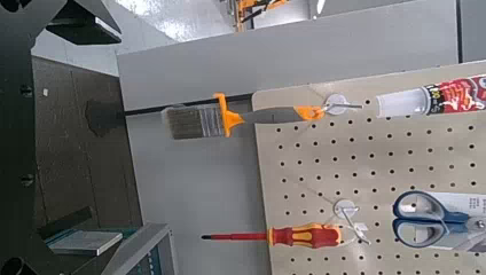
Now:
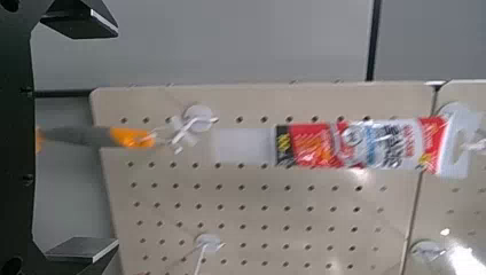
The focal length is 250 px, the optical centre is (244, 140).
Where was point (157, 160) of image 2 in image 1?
[302, 141]
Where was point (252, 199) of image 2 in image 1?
[382, 165]
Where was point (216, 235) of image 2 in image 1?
[351, 200]
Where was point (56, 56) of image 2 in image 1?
[218, 76]
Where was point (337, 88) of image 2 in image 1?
[442, 70]
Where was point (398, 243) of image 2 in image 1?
out of view
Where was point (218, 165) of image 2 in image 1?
[352, 139]
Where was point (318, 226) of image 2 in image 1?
[438, 183]
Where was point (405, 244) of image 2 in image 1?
out of view
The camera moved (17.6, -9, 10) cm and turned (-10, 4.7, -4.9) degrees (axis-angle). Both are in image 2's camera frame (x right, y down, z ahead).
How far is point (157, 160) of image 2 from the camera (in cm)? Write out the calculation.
In image 1: (302, 141)
Lens distortion: small
With the camera's turn undone = (302, 141) rotated by (10, -4.7, 4.9) degrees = (283, 101)
Shift in x = 283 - 157 = 126 px
Pixels from centre = 283 - 244 = 39 px
Depth = (focal length * move right - pixels from centre * move ahead) / shift = (250 * 17.6 - 39 * 10) / 126 = (4400 - 390) / 126 = 4010 / 126 = 31.8 cm
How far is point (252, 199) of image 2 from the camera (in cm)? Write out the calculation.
In image 1: (382, 165)
Lens distortion: small
With the camera's turn undone = (382, 165) rotated by (10, -4.7, 4.9) degrees = (355, 131)
Shift in x = 355 - 252 = 103 px
Pixels from centre = 355 - 244 = 111 px
Depth = (focal length * move right - pixels from centre * move ahead) / shift = (250 * 17.6 - 111 * 10) / 103 = (4400 - 1110) / 103 = 3290 / 103 = 31.9 cm
